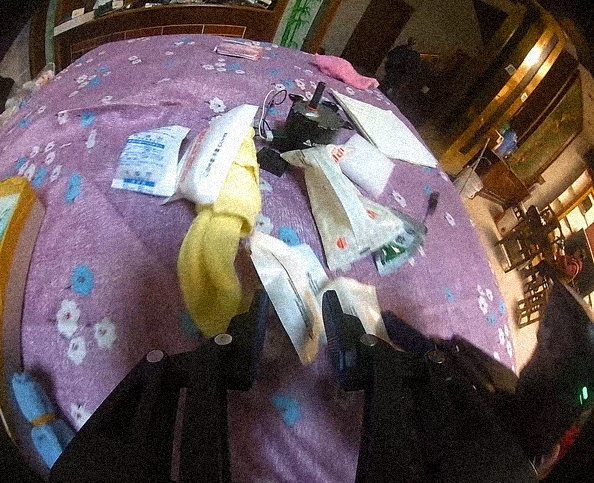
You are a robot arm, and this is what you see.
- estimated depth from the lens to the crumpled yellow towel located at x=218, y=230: 0.13 m
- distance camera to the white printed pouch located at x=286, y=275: 0.15 m
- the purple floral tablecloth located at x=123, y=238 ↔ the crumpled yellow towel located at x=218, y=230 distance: 0.08 m
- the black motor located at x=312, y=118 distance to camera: 0.19 m
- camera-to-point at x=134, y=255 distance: 0.13 m
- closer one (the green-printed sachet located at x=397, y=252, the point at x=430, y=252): the green-printed sachet located at x=397, y=252
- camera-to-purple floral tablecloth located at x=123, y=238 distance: 0.13 m
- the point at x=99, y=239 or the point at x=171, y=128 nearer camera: the point at x=99, y=239
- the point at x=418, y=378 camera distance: 0.06 m
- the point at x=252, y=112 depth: 0.12 m
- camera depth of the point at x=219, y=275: 0.12 m
